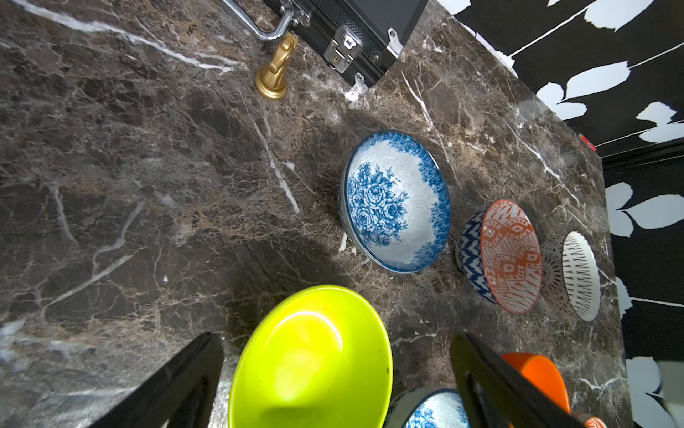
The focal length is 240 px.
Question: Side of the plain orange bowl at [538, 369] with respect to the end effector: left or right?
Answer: Right!

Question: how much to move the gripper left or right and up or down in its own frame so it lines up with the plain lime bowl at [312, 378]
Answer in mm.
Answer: In the gripper frame, pointing the fingers straight at the plain lime bowl at [312, 378] calls for a shift of 19 mm to the left and 113 mm down.

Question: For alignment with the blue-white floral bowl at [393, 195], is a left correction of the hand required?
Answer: No.

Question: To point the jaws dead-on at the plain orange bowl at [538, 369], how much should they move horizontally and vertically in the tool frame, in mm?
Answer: It's 226 mm to the right and 183 mm down.

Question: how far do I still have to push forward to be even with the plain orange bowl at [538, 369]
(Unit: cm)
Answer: Around 9.9 cm to go.

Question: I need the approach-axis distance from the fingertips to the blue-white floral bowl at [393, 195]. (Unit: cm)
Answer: I'd say 16.9 cm.

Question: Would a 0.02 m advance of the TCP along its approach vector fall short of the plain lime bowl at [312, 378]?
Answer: Yes.

